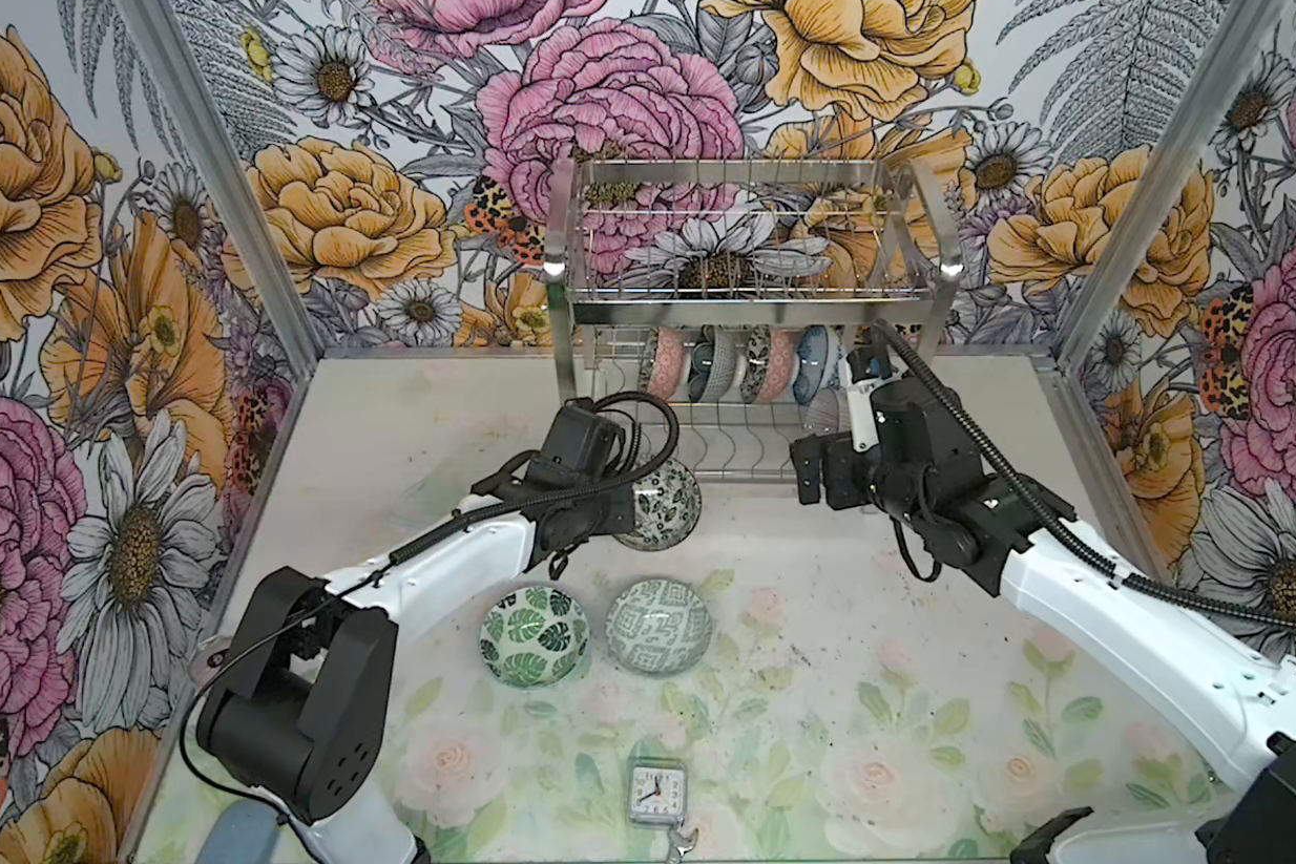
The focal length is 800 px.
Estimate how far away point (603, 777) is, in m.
0.836
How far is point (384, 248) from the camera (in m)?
1.113
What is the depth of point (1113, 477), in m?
1.155
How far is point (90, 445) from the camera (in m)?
0.789
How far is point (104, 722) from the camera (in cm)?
80.3
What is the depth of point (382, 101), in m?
0.954
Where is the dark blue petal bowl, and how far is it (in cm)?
(715, 360), 106.0 cm
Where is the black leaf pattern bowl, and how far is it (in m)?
(758, 346), 1.156 m
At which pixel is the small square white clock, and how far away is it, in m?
(659, 783), 0.814 m
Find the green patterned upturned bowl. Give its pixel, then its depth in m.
(657, 627), 0.931 m
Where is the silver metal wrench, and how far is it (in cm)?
(677, 848), 78.9 cm
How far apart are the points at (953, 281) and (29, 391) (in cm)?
85.0
